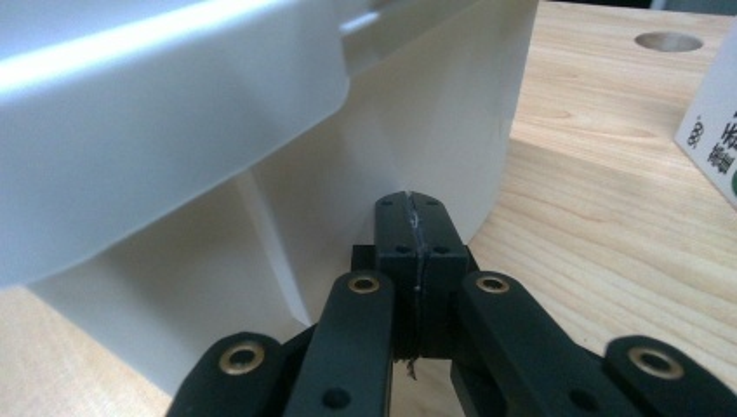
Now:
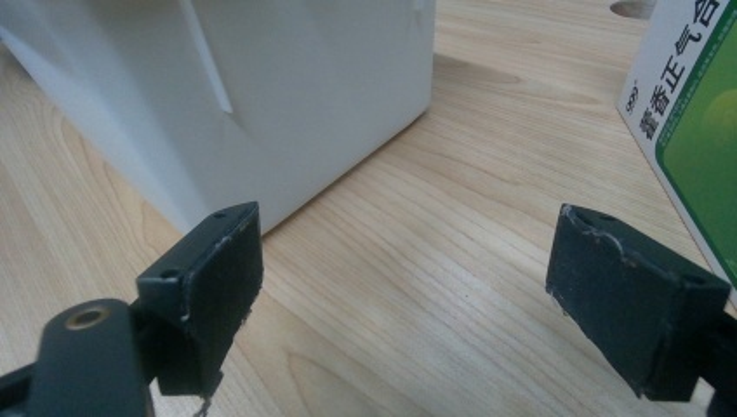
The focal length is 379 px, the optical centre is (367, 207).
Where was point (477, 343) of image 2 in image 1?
hidden
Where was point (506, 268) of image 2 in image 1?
[616, 309]
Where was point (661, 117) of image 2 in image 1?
[735, 153]
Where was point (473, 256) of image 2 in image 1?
[579, 297]
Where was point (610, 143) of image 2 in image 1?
[679, 176]
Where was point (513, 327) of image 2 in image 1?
hidden
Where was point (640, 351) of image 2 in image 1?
on the gripper
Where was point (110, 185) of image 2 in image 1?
hidden
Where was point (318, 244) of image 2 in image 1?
hidden
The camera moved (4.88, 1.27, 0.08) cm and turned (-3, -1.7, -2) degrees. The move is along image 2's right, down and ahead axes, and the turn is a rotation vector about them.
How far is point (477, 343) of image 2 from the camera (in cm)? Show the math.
Same point in image 1: hidden, so can't triangulate
Depth by eye ≈ 13.1 cm
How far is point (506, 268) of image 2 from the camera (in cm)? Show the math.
Same point in image 1: (616, 309)
Lens distortion: small
Without the rotation = (616, 309) rotated by (3, 1.7, 2) degrees = (626, 299)
Shift in x = 626 - 506 = 120 px
Pixels from centre = 626 - 367 = 259 px
Depth = (focal length · move right - pixels from centre · move ahead) / shift = (379 · 4.88 - 259 · 0.08) / 120 = (1849.52 - 20.72) / 120 = 1828.8 / 120 = 15.2 cm
